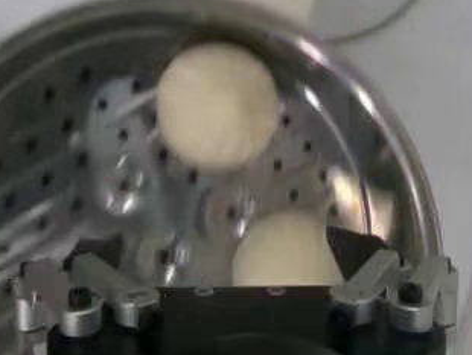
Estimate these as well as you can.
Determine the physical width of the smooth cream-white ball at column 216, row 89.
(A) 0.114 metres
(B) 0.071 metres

B

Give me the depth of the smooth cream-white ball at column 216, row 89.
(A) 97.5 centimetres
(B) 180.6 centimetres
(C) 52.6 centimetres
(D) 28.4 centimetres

D

